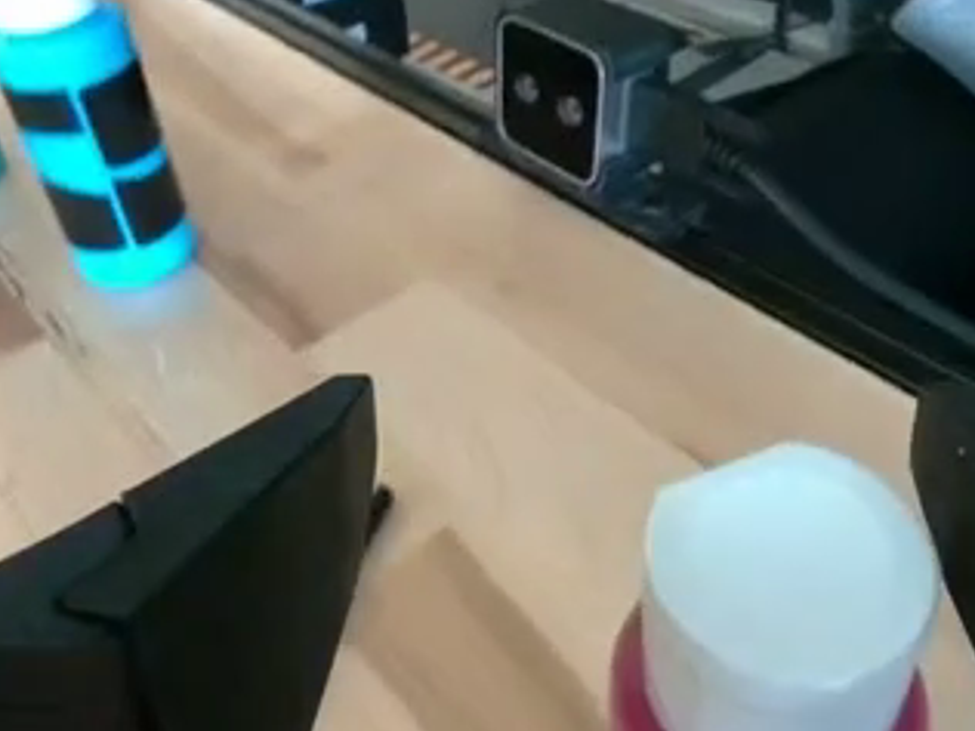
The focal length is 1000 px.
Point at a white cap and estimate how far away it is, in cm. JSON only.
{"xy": [791, 572], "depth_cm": 9.0}
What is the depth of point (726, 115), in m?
0.261
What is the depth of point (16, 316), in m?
0.275
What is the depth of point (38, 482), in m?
0.229
